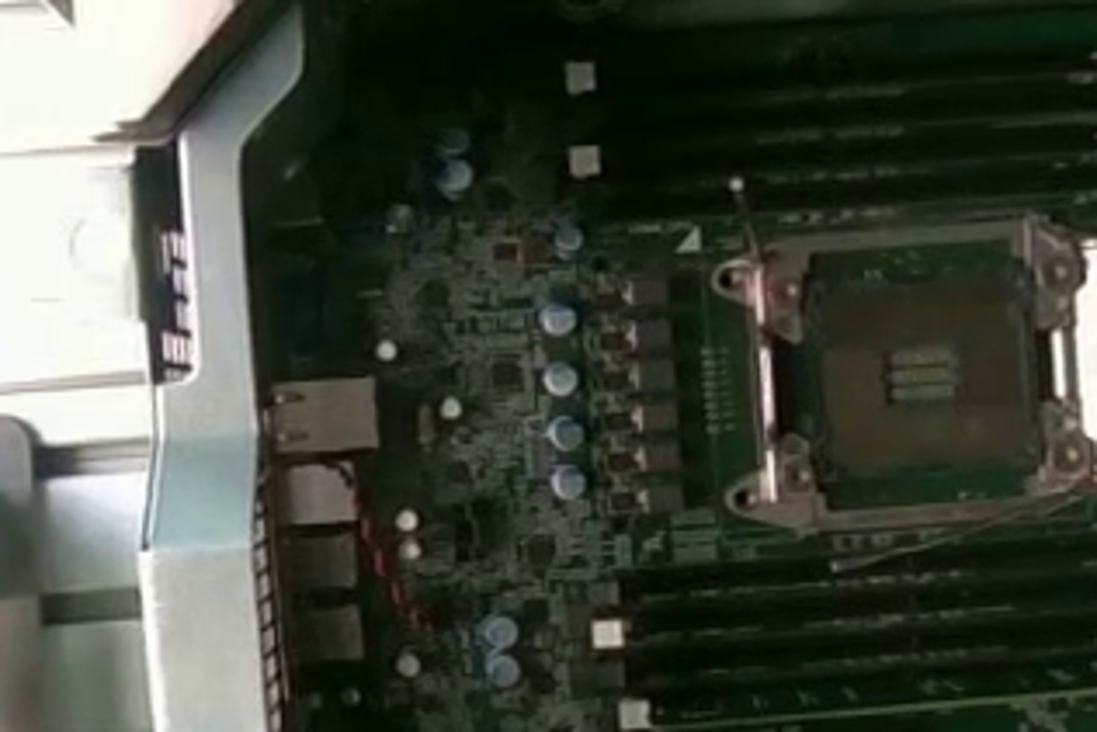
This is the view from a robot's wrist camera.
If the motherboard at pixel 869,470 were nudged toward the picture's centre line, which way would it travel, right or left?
Left

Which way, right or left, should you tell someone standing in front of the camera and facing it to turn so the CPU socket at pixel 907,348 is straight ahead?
Left

